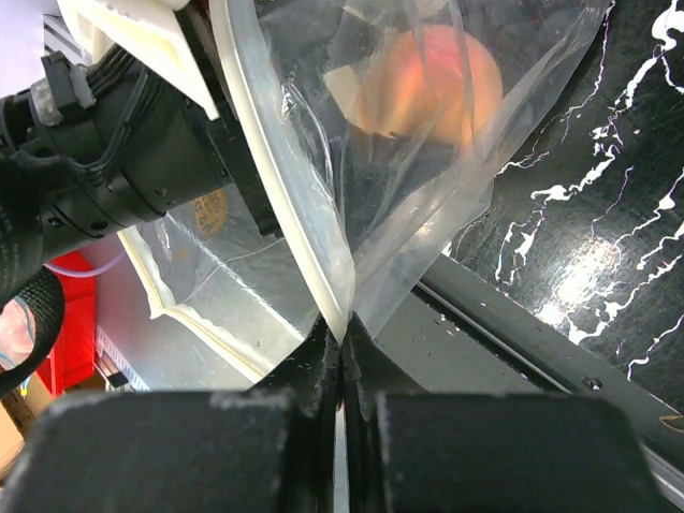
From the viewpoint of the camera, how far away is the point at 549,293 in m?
0.280

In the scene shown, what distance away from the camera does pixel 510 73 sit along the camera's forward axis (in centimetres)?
25.7

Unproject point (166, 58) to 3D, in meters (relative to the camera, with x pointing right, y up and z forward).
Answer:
(-0.047, 0.053, 0.112)

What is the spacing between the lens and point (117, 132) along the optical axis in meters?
0.136

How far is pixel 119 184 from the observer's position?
0.142m

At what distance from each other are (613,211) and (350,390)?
0.237 meters

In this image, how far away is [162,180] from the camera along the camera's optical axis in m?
0.149

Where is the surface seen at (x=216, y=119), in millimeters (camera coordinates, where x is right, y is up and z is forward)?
(-37, 40, 125)

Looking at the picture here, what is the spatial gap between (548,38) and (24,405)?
1324mm

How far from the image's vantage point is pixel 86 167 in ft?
0.447

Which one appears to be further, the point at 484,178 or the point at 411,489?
the point at 484,178

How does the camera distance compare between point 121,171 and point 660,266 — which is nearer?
point 121,171

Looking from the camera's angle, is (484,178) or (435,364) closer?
(484,178)

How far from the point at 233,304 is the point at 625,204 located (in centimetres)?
39.5

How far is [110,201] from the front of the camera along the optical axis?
145mm

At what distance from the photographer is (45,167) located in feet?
0.432

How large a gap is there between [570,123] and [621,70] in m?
0.035

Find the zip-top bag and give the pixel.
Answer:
(427,203)
